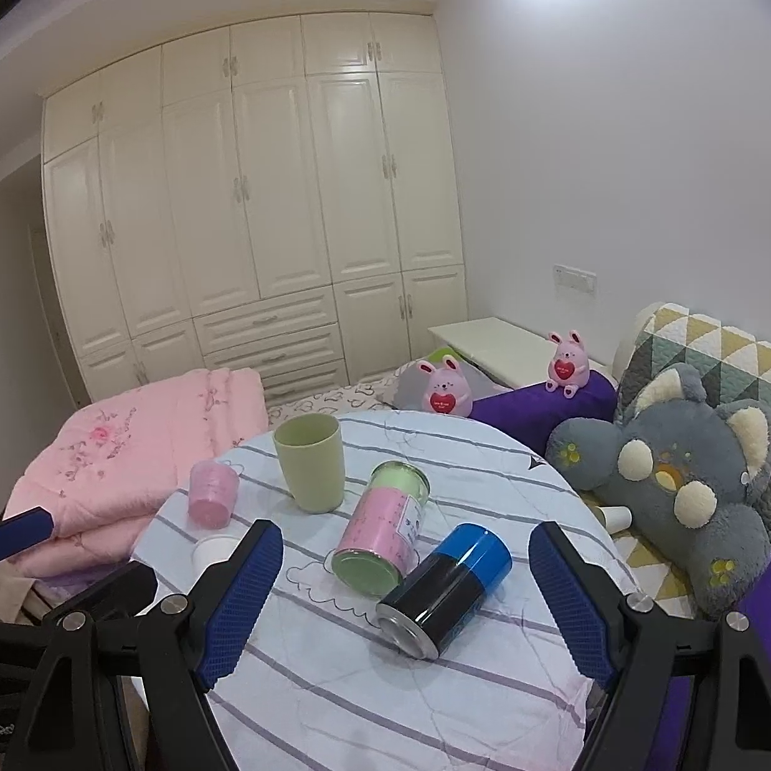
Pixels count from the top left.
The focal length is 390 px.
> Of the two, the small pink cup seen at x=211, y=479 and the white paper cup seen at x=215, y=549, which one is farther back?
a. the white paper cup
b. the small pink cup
b
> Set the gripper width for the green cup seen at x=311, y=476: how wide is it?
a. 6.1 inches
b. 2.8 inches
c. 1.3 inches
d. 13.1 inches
b
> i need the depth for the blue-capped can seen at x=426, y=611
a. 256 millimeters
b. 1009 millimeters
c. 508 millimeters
a
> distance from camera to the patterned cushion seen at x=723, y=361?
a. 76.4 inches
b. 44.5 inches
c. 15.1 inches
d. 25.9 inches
d
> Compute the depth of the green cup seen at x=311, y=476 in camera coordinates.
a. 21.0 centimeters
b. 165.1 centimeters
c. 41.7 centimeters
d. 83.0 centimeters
c
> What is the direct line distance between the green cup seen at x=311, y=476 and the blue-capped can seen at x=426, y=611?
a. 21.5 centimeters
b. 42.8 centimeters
a
